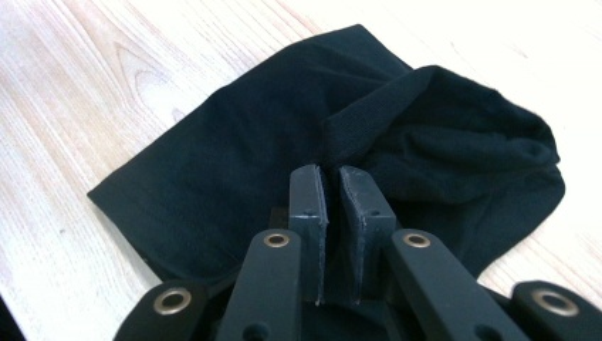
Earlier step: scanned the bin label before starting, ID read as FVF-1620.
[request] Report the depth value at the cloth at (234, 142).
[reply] roughly 0.173 m
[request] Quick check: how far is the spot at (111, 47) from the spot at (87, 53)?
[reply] roughly 0.016 m
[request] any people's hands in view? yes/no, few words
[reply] No, none visible.
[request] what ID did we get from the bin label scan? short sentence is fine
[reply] The bin label ID was FVF-1620.
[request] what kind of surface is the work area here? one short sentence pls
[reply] It's a light surface with a wood-grain pattern.
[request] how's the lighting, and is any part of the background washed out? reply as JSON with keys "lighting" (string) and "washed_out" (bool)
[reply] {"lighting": "bright", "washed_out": true}
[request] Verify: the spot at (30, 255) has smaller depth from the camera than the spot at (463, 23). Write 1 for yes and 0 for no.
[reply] 1
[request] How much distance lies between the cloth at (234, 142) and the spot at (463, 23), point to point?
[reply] roughly 0.259 m
